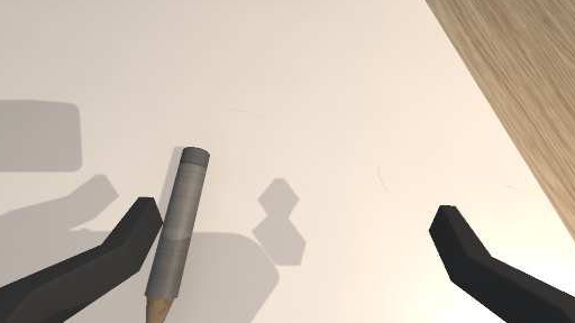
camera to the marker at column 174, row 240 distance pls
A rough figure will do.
14 centimeters from the camera.
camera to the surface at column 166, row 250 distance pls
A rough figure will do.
14 centimeters from the camera.
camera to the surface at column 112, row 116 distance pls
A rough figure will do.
18 centimeters from the camera.
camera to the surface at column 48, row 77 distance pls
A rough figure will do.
19 centimeters from the camera.
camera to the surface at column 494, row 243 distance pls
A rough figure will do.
16 centimeters from the camera.
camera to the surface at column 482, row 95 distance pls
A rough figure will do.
20 centimeters from the camera.
